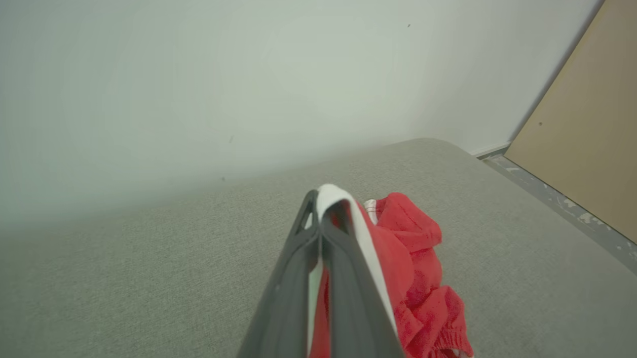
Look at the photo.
distant one of the spot at pixel 538,258, the spot at pixel 546,296 ... the spot at pixel 538,258
measured distance the spot at pixel 91,175 to the spot at pixel 294,114 ... 37.4 cm
estimated depth of the spot at pixel 540,240 ... 36.8 cm
the spot at pixel 465,71 depth (from camera) ... 71.1 cm
lens-to-spot at pixel 294,114 distance ... 52.2 cm
the spot at pixel 587,87 range from camera ... 85.9 cm
distance the spot at pixel 538,258 to the spot at pixel 546,296 ... 6.4 cm
est. distance the spot at pixel 587,87 to the spot at pixel 540,240 ... 91.2 cm
